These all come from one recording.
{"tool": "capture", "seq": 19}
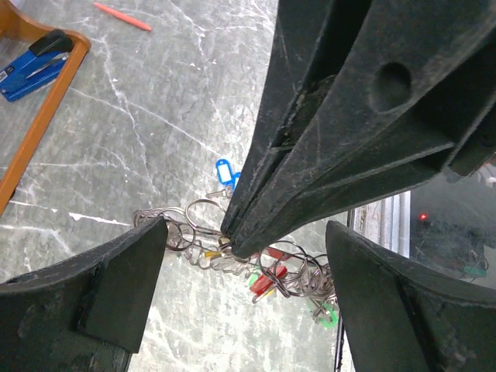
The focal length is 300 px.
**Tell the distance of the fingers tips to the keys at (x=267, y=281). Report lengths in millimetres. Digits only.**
319

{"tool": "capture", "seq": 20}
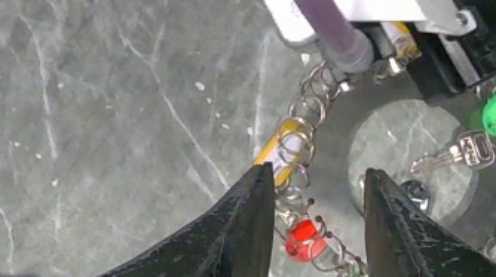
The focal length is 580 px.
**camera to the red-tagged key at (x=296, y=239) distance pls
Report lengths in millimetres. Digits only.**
362

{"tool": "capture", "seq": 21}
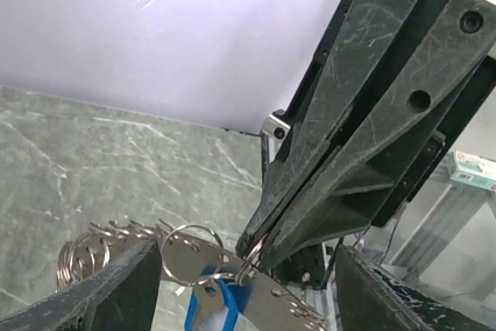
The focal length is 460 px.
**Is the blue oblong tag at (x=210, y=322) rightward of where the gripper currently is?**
No

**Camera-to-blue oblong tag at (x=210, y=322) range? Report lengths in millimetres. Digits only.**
174

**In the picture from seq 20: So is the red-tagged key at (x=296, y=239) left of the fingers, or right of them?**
left

